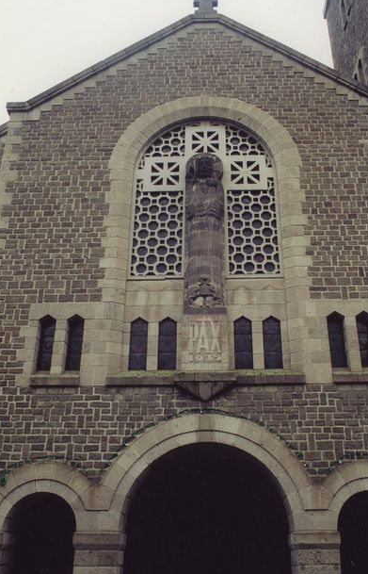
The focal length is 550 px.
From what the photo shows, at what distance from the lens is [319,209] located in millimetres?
13199

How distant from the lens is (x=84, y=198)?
13579 mm

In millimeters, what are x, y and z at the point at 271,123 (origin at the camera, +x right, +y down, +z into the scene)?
(2246, -4175, 14188)

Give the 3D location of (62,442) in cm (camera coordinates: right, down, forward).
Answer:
(-246, 315, 1121)

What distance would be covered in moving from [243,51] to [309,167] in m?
4.10

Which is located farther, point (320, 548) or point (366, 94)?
point (366, 94)

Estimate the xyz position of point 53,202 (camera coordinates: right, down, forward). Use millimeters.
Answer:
(-3194, -2067, 13575)

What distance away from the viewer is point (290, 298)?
12.4 meters

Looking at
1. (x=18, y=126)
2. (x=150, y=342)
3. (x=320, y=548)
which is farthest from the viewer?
(x=18, y=126)

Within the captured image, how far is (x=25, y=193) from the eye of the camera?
1370 cm

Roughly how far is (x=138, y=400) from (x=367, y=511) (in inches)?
214

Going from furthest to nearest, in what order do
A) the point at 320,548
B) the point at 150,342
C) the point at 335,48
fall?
the point at 335,48 > the point at 150,342 > the point at 320,548

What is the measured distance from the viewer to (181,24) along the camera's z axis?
15495 mm

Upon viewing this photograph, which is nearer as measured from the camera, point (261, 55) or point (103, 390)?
point (103, 390)

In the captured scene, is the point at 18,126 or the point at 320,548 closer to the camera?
the point at 320,548

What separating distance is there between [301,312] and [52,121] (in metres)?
8.12

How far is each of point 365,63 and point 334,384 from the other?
487 inches

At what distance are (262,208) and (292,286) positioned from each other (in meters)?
2.31

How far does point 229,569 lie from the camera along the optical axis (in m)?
12.4

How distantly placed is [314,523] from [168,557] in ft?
12.6

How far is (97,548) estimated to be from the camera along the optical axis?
1034 cm

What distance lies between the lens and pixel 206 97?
14597 mm

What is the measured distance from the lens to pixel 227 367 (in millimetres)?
11587
